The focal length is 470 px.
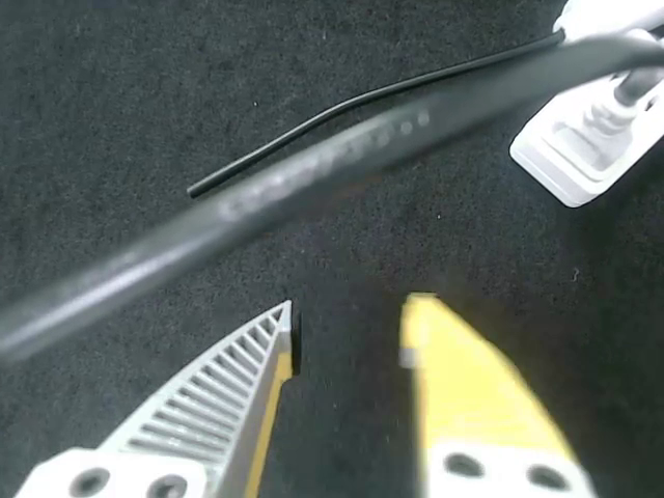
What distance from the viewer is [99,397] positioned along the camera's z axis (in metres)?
0.161

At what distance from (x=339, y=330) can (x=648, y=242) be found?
10.0cm

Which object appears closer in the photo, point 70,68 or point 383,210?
point 383,210

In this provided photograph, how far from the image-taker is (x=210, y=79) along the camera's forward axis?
171mm

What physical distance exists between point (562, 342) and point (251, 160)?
116 mm

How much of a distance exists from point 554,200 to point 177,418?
12.8 cm

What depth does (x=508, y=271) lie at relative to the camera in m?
0.150

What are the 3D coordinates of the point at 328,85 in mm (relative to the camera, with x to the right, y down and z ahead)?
(3, -55, 165)

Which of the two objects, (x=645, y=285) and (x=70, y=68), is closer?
(x=645, y=285)

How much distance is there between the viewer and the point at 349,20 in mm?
167

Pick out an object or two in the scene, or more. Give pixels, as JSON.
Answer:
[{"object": "thin black wire", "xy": [342, 103]}, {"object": "thick black cable", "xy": [311, 172]}]

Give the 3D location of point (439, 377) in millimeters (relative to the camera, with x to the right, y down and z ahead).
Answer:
(24, 27, 96)

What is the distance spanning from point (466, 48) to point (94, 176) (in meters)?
0.138

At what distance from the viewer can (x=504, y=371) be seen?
0.099 metres

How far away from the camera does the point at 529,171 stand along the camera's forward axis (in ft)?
0.500

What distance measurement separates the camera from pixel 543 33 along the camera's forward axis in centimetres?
15.9

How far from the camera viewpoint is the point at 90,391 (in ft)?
0.529
